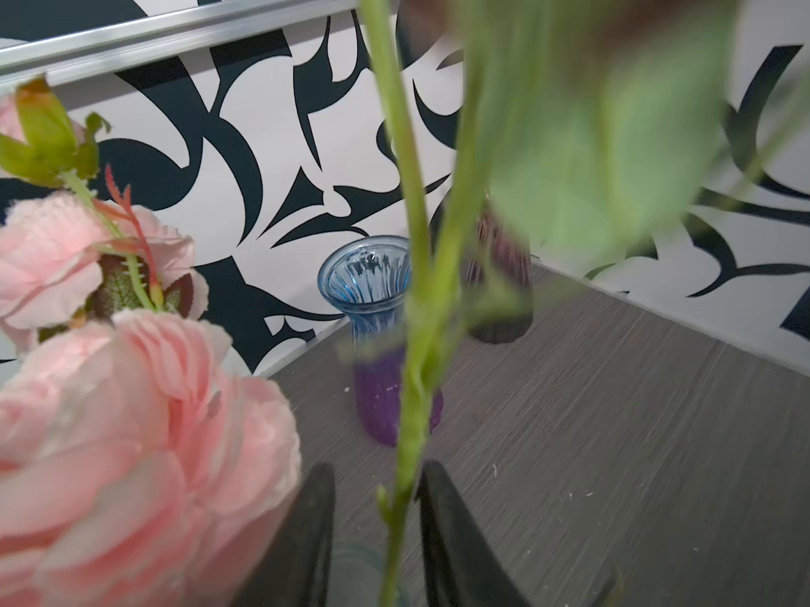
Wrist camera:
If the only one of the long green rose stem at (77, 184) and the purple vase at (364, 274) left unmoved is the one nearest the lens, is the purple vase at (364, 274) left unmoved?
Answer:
no
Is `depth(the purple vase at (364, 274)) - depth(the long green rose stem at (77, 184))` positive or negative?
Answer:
positive
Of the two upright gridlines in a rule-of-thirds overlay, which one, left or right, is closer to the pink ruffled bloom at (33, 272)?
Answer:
left
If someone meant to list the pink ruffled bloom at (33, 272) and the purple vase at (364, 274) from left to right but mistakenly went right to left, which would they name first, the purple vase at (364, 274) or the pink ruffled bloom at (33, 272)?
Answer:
the purple vase
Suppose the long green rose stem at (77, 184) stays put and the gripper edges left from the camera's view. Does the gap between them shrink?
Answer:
yes
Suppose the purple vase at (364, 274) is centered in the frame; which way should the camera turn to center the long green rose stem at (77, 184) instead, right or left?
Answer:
left
